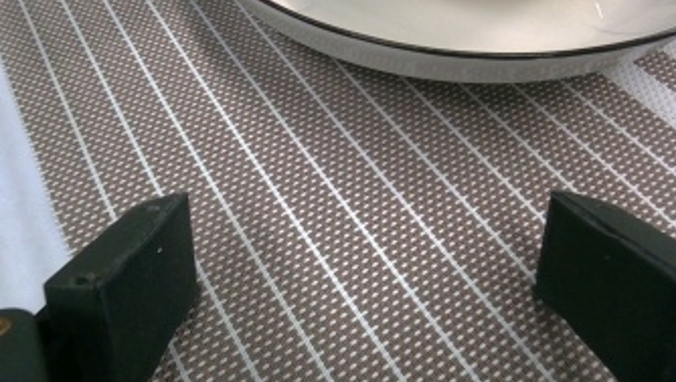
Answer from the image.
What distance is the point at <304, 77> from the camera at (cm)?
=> 13.4cm
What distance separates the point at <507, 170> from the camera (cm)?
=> 11.6cm
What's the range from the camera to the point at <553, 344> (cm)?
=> 9.5cm
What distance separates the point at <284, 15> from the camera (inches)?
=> 4.0in
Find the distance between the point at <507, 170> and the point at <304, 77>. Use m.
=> 0.064m
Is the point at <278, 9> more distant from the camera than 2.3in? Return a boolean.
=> True
